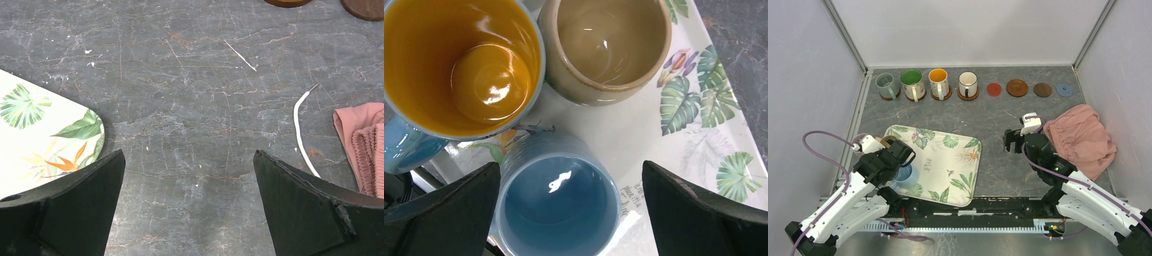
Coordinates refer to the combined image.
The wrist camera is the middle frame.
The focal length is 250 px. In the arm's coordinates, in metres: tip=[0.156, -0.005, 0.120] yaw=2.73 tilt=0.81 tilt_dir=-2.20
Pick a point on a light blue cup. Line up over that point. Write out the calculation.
Light blue cup: pixel (558, 211)
Going straight down, the gripper lands at: (547, 145)
Gap right in the picture ≈ 0.006 m
Gap up in the picture ≈ -0.059 m
Picture right, in the arm's axes = (cos(yaw), sin(yaw)) = (cos(2.73), sin(2.73)) = (-0.916, 0.400)
Picture up, in the arm's axes = (-sin(yaw), cos(yaw)) = (-0.400, -0.916)
Move = gap right × picture right + gap up × picture up = 0.006 × (-0.916, 0.400) + (-0.059) × (-0.400, -0.916) = (0.018, 0.056) m
Goal = tip + move = (0.156, -0.005) + (0.018, 0.056) = (0.174, 0.051) m
Length of the move = √(0.018² + 0.056²) = 0.059 m
Lined up to begin with (within 0.02 m)? 0.059 ≥ 0.02, so no
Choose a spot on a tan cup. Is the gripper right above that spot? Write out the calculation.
Tan cup: pixel (606, 45)
Going straight down, the gripper lands at: (547, 145)
Gap right in the picture ≈ 0.060 m
Gap up in the picture ≈ 0.102 m
Picture right, in the arm's axes = (cos(yaw), sin(yaw)) = (cos(2.73), sin(2.73)) = (-0.916, 0.400)
Picture up, in the arm's axes = (-sin(yaw), cos(yaw)) = (-0.400, -0.916)
Move = gap right × picture right + gap up × picture up = 0.060 × (-0.916, 0.400) + 0.102 × (-0.400, -0.916) = (-0.096, -0.069) m
Goal = tip + move = (0.156, -0.005) + (-0.096, -0.069) = (0.060, -0.074) m
Length of the move = √((-0.096)² + (-0.069)²) = 0.118 m
Lined up (within 0.02 m)? 0.118 ≥ 0.02, so no
